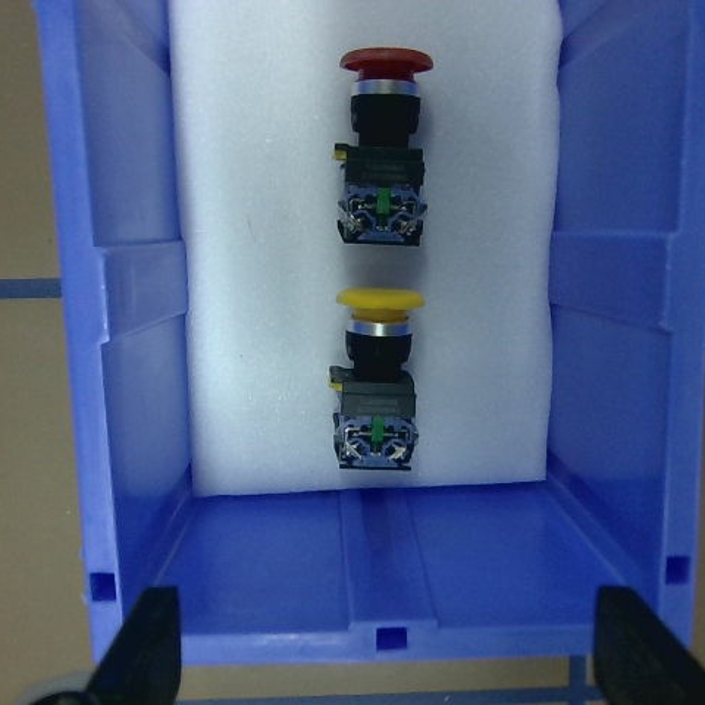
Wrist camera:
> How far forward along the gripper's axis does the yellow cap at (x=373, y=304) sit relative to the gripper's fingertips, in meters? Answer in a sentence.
The approach depth from the fingertips to the yellow cap at (x=373, y=304) is about 0.134 meters.
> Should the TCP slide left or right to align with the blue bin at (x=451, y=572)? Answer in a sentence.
The blue bin at (x=451, y=572) lies to the gripper's right.
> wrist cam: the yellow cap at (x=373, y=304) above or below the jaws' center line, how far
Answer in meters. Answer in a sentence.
In the gripper's frame, the yellow cap at (x=373, y=304) sits relative to its pointing line, up or down, at 0.064 meters up.
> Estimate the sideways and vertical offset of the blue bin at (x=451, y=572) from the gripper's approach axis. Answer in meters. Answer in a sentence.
In gripper coordinates, pointing the fingers straight at the blue bin at (x=451, y=572) calls for a shift of 0.030 meters right and 0.039 meters down.
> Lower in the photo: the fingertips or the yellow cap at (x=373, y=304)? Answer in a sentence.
The fingertips are lower in the photo.
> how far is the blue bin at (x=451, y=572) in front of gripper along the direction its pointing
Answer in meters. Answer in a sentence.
In the pointing direction, the distance still to close between the jaws and the blue bin at (x=451, y=572) is 0.101 meters.
